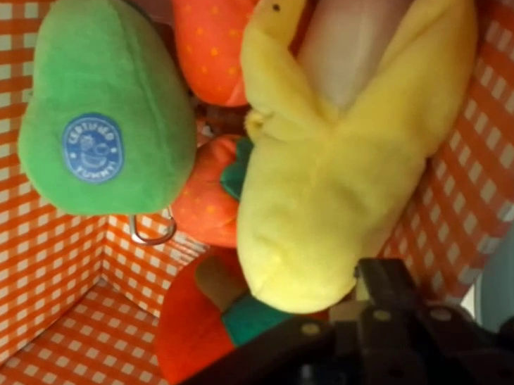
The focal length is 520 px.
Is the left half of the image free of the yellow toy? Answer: yes
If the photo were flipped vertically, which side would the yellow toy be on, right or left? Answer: right
